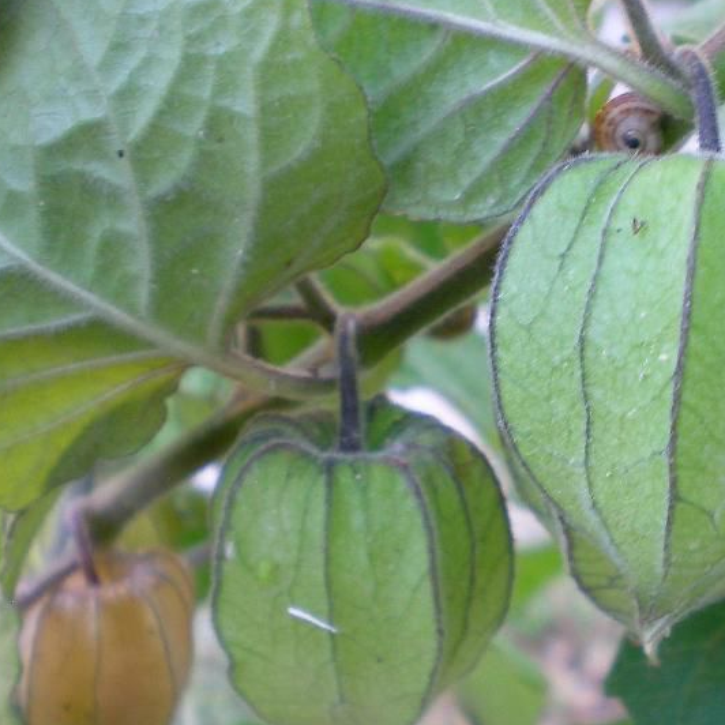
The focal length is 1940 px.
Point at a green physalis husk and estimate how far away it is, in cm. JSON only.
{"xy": [695, 368], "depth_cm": 15.9}
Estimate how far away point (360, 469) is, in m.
0.188
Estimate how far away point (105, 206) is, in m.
0.177
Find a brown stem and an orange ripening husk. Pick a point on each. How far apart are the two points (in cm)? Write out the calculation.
Brown stem: pixel (233, 417), depth: about 21.1 cm
Orange ripening husk: pixel (108, 654), depth: about 22.1 cm
Gap across the image: about 3.1 cm
Depth gap = 22.1 - 21.1 = 1.0 cm
Distance = sqrt(gap across the image^2 + depth gap^2) = sqrt(3.1^2 + 1.0^2) = 3.3 cm
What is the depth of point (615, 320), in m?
0.161
